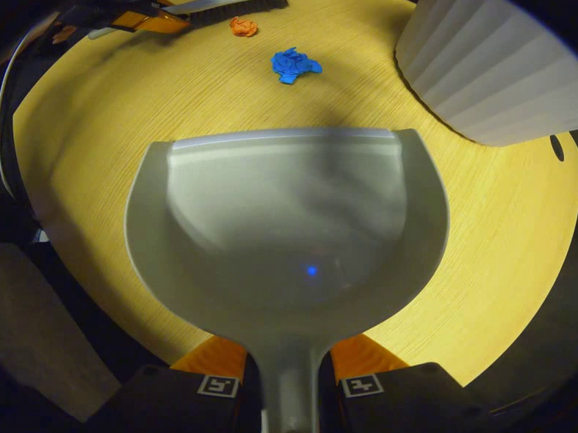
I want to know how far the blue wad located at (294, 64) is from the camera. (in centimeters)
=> 17
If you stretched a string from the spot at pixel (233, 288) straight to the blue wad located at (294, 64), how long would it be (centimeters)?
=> 22
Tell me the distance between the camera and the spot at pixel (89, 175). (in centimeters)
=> 20
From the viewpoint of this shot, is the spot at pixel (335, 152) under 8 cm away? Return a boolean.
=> false
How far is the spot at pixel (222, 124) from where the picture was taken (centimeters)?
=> 19
